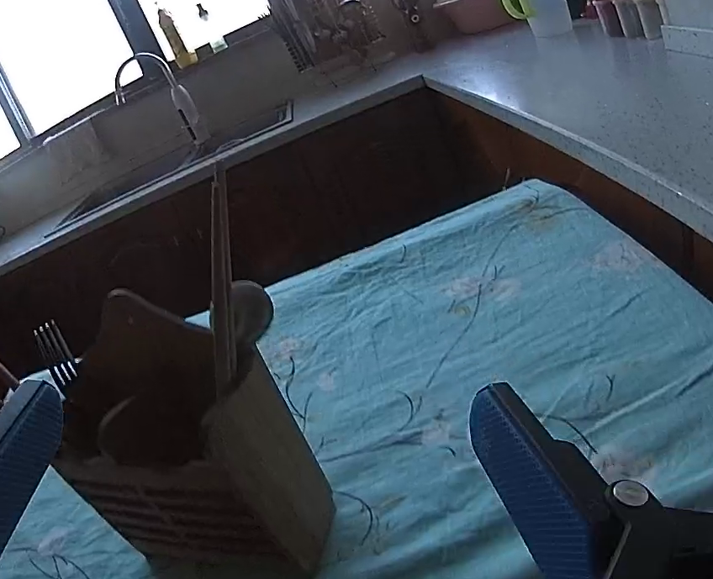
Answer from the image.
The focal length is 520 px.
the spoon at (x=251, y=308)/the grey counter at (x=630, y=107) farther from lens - The grey counter.
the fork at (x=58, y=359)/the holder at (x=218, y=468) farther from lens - The fork.
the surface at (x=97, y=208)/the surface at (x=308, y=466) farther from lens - The surface at (x=97, y=208).
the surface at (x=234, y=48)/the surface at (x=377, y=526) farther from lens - The surface at (x=234, y=48).
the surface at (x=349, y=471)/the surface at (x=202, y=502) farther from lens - The surface at (x=349, y=471).
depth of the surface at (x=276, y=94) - 161 cm.
